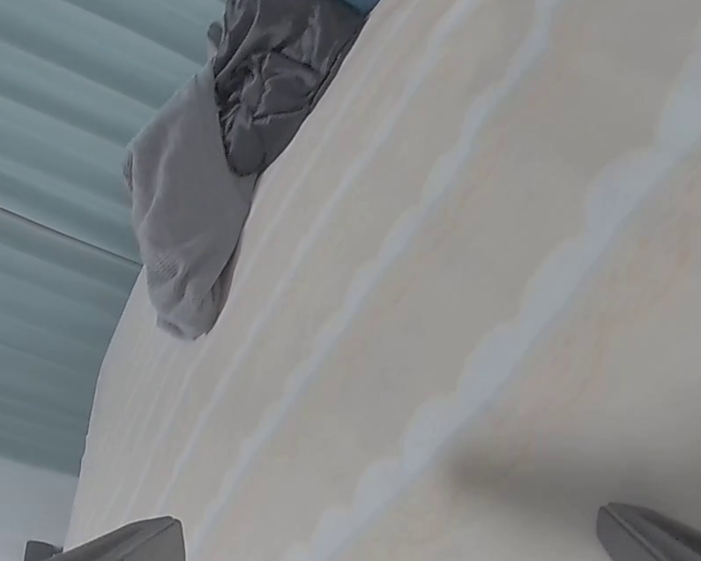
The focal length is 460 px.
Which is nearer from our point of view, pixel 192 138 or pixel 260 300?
pixel 260 300

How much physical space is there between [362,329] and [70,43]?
5.181ft

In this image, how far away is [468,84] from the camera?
7.16 inches

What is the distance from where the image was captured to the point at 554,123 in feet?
0.433

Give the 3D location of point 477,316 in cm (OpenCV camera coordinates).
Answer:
(3.8, 1.1, 13.3)

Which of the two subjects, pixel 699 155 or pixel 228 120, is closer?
pixel 699 155

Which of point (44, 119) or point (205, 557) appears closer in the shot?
point (205, 557)

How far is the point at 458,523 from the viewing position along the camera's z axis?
0.360 feet

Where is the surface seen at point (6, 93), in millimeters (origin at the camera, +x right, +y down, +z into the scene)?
(-1144, -622, 1254)

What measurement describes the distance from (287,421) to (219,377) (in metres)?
0.123

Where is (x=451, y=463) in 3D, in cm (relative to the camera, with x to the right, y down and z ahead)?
(2.8, 5.1, 12.0)

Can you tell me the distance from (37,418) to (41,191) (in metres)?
1.307

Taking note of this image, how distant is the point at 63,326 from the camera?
5.967 feet

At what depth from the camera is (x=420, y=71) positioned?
0.738ft

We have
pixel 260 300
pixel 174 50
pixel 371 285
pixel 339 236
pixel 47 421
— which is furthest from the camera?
pixel 47 421

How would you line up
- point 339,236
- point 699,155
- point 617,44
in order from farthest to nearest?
point 339,236 > point 617,44 > point 699,155

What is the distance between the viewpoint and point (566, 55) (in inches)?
5.37

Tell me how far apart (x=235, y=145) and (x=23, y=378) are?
7.207 ft

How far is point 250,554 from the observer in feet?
0.639

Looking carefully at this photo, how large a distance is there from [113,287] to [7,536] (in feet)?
5.190

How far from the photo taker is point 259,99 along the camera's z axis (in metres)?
0.378

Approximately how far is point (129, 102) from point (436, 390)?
1596mm

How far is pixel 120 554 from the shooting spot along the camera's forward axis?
0.070m
